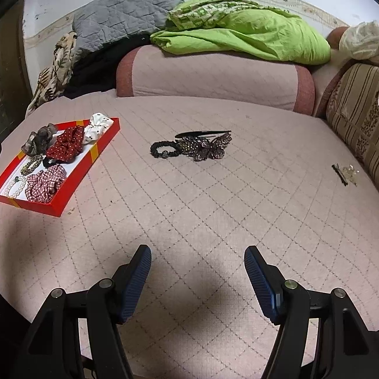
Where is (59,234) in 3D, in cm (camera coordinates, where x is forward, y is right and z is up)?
(19.5, -18.2, -5.8)

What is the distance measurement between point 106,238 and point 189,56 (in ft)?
2.093

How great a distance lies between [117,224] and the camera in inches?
8.47

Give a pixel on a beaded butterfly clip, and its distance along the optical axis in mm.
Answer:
(205,147), 297 mm

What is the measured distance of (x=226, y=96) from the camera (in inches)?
22.92

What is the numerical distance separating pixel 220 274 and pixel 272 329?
0.287 ft

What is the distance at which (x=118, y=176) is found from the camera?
0.281m

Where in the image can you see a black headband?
(200, 133)

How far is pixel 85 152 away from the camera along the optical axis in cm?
31.9

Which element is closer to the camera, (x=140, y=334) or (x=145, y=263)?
(x=145, y=263)

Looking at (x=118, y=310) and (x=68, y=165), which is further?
(x=68, y=165)

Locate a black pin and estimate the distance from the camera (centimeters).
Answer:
(340, 175), 29.2 centimeters

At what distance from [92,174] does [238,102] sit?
49.2 cm

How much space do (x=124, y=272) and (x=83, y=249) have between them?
0.469ft

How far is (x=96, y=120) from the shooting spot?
1.133 feet

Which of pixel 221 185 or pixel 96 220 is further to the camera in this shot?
pixel 221 185

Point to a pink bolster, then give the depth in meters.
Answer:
(215, 76), 0.542 meters

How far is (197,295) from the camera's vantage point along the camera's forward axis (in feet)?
0.518

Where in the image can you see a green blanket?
(244, 31)

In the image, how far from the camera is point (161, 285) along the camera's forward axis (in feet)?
0.538

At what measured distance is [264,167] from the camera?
30.1cm

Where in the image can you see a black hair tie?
(163, 150)

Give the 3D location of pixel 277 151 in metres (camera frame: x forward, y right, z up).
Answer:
(0.339, 0.184, 0.083)
